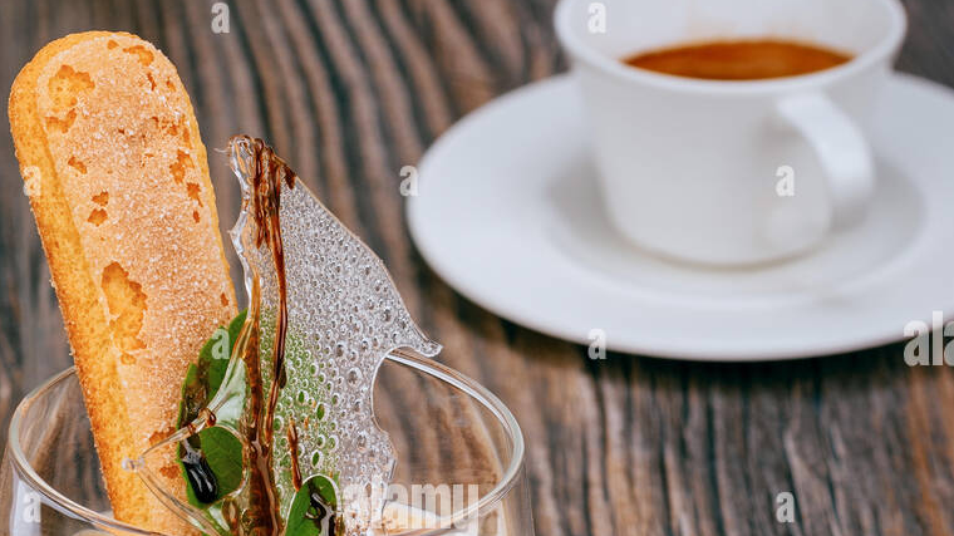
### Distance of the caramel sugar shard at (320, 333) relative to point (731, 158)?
about 9.3 in

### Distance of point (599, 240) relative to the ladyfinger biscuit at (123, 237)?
about 10.7 in

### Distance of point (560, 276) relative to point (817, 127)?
about 2.5 in

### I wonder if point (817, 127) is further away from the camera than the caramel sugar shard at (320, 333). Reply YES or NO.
YES

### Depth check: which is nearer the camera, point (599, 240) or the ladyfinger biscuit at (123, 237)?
the ladyfinger biscuit at (123, 237)

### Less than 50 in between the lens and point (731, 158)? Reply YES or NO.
YES

